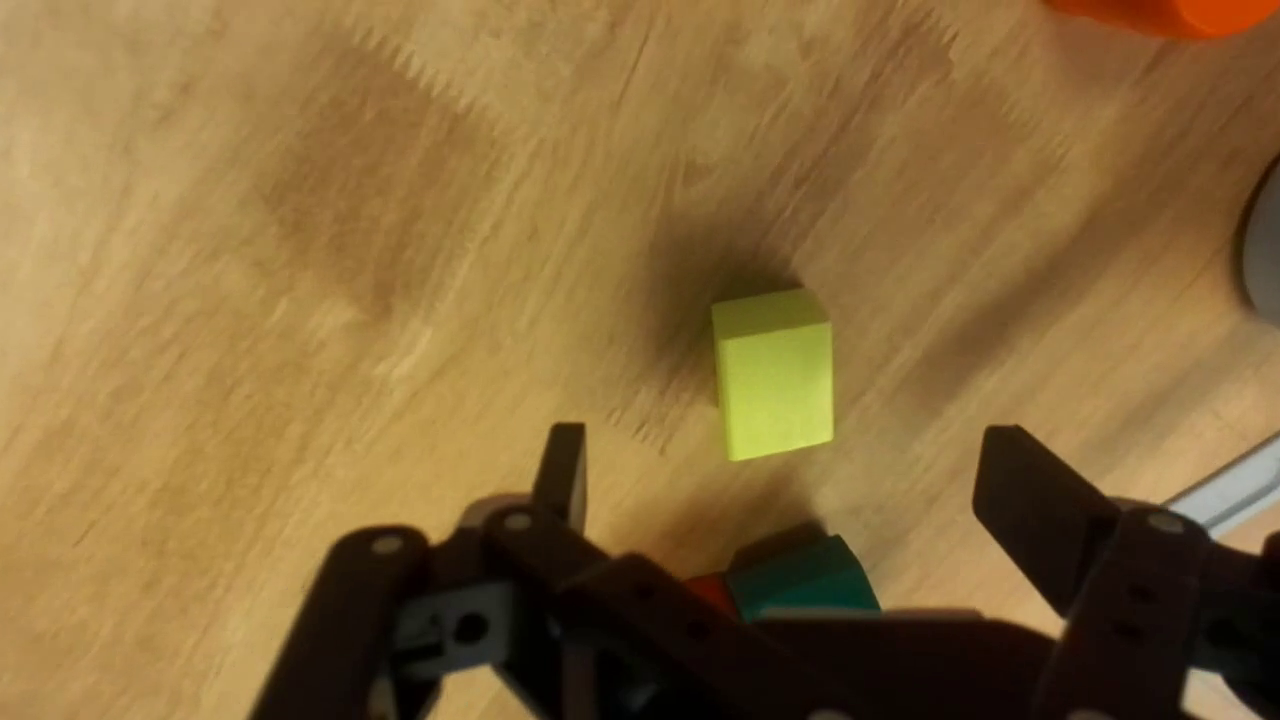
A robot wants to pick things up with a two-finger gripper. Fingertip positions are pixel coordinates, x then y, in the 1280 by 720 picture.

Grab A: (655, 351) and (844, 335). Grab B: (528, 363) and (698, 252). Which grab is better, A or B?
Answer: A

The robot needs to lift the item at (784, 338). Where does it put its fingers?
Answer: [[661, 372], [839, 346]]

